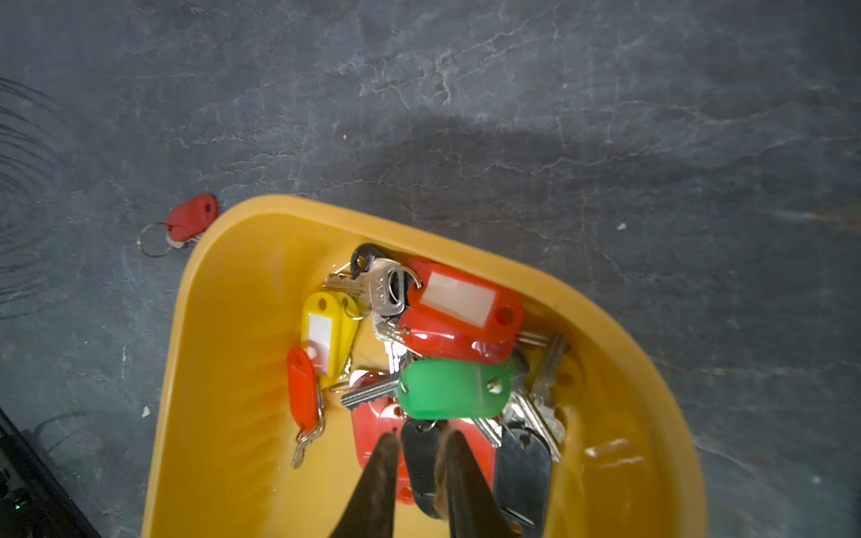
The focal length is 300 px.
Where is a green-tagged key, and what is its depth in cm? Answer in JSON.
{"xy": [444, 389], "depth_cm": 12.4}
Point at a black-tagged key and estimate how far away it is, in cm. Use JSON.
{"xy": [524, 464], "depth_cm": 12.3}
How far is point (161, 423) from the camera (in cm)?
12.2
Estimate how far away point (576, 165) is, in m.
0.123
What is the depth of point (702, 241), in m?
0.109
